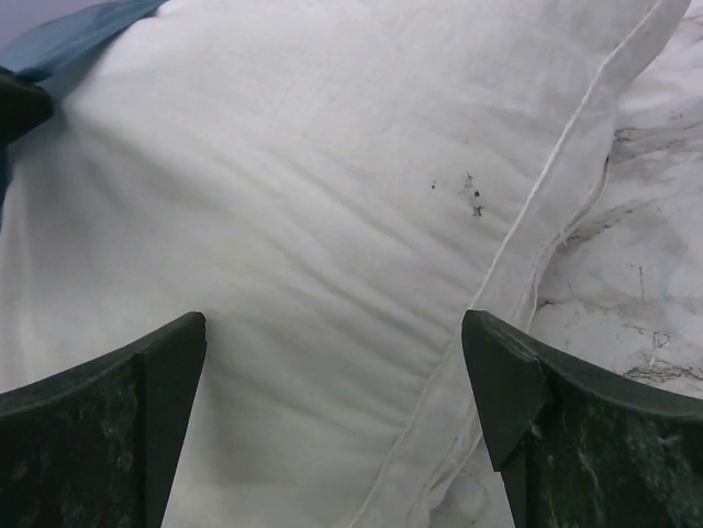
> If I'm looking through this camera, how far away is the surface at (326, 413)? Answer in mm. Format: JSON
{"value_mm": 162}
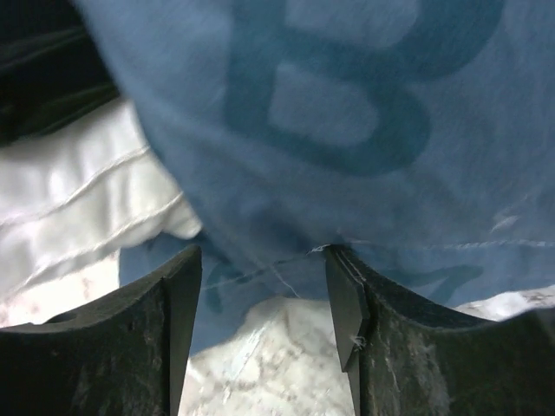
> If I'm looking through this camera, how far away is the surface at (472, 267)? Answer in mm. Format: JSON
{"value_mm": 148}
